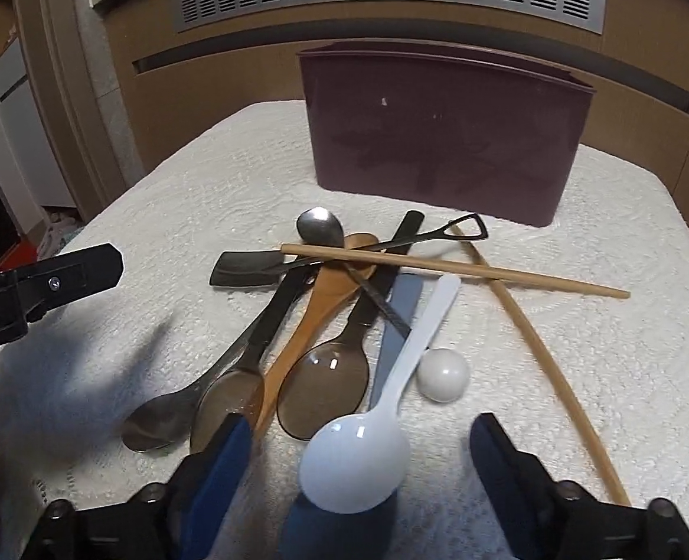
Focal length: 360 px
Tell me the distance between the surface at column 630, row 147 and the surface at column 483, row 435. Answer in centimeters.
About 44.5 cm
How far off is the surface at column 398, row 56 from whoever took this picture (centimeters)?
About 18.1 cm
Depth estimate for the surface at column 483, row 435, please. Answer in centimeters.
About 9.6 cm
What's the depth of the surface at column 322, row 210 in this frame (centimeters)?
About 21.2 cm
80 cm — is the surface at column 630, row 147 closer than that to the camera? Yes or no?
Yes
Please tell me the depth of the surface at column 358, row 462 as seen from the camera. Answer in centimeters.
About 10.9 cm
